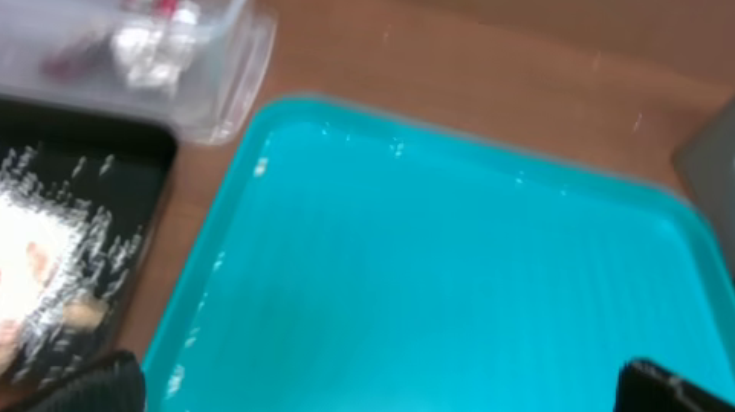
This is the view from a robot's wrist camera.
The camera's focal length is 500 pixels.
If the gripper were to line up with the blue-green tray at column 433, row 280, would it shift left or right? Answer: Right
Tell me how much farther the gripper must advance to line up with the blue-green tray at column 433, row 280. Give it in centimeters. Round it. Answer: About 23 cm
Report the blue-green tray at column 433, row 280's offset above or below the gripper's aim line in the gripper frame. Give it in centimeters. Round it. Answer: Down 14 cm
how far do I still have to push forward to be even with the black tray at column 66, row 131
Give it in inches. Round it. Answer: About 10 in
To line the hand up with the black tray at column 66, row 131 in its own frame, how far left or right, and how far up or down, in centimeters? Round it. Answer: Left 22 cm; down 4 cm
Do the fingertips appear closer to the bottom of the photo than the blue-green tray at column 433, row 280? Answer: Yes
